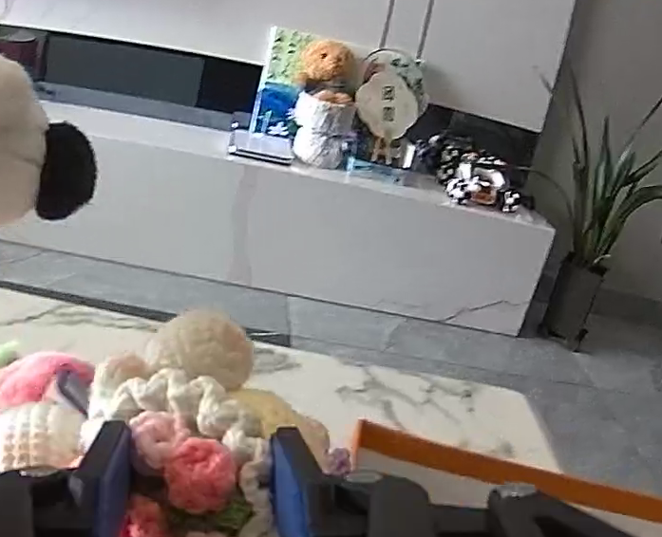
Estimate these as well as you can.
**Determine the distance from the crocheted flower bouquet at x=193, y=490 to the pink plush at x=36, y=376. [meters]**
~0.334 meters

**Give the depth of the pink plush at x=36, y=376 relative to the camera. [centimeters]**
~41.0 centimeters

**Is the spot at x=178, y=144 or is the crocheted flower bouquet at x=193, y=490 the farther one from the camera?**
the spot at x=178, y=144

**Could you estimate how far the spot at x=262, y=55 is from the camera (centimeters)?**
~172.6 centimeters

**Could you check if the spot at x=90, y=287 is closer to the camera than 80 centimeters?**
no

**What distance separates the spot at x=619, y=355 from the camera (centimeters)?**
~187.6 centimeters

